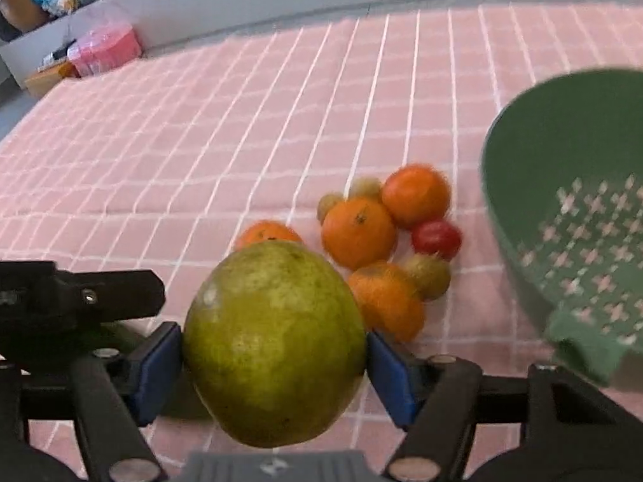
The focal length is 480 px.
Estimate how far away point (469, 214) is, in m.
0.29
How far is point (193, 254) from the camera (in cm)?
34.8
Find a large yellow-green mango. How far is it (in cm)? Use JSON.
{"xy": [275, 346], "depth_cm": 11.5}
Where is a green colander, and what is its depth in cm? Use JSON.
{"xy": [633, 224], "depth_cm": 23.6}
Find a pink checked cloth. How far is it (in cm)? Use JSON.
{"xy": [252, 123], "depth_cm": 45.8}
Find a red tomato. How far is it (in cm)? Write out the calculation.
Pixel: (436, 237)
Opposite edges: (411, 230), (462, 244)
Size in the image = sqrt((462 - 411)^2 + (244 - 230)^2) = 53 px
Physical size: about 3.1 cm
Distance = focal length * physical size / size in the image = 480 * 3.1 / 53 = 28.1 cm
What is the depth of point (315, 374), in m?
0.12
